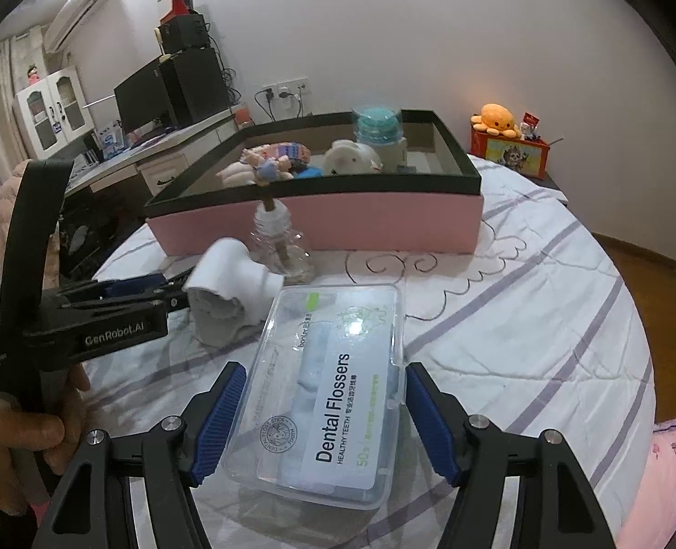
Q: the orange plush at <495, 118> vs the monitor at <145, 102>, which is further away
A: the monitor
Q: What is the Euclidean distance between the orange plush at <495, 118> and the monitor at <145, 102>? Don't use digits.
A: one thousand seven hundred thirteen millimetres
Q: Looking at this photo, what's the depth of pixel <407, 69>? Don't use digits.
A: nine hundred sixty millimetres
